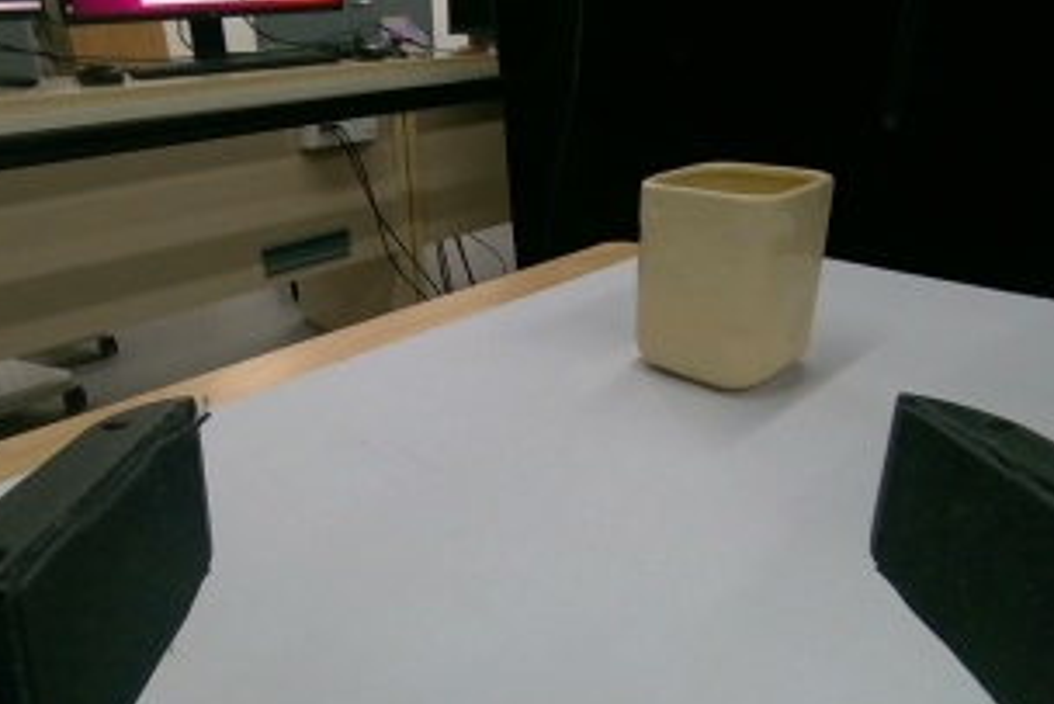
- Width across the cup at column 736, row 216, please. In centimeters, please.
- about 9.7cm
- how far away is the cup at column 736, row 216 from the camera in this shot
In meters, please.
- about 0.373m
